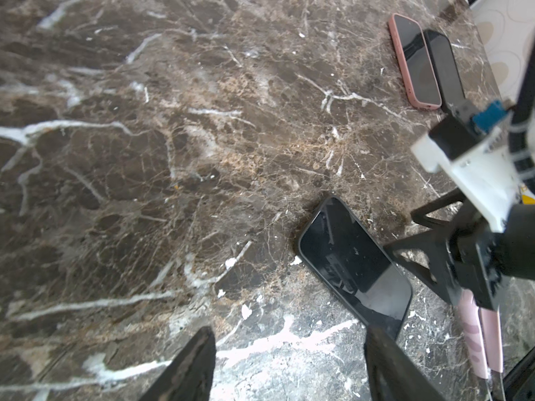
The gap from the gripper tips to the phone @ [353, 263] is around 6.4 in.
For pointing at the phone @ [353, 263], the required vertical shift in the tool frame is down.
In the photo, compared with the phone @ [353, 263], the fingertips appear lower.
